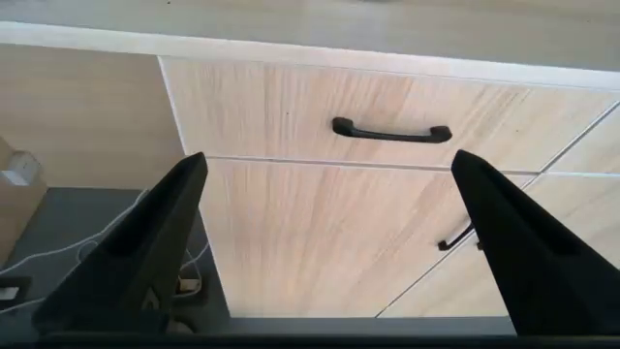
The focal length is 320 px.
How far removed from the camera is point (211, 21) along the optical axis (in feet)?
0.871

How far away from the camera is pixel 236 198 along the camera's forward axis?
45.1 centimetres

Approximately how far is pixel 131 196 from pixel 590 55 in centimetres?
129.0

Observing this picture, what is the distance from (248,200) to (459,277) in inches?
22.51

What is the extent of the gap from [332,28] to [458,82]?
0.134 metres

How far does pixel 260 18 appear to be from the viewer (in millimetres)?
278

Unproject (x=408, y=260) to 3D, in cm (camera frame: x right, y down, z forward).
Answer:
(20.8, 17.8, 65.3)

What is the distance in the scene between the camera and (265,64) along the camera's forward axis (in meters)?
0.272

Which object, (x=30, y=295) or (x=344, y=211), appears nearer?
(x=344, y=211)

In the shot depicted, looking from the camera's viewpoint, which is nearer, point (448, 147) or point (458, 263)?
point (448, 147)

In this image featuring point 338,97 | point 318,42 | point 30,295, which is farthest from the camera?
point 30,295

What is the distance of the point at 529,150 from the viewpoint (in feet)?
1.371

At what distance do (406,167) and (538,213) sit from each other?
13.56 inches

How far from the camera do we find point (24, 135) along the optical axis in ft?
3.168

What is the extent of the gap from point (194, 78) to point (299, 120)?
0.112m

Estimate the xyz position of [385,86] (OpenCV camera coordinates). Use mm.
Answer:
(75, -84, 305)

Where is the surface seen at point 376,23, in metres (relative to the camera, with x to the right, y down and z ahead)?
(0.065, -0.143, 0.299)

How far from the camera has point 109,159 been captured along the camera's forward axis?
3.471 feet

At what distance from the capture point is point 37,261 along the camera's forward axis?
3.339ft

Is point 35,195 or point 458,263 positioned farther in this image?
point 35,195

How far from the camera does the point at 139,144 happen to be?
1004 millimetres

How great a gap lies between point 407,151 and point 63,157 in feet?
3.757

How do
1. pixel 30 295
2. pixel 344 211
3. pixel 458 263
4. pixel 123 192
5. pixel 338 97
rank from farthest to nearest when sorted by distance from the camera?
pixel 123 192
pixel 30 295
pixel 458 263
pixel 344 211
pixel 338 97
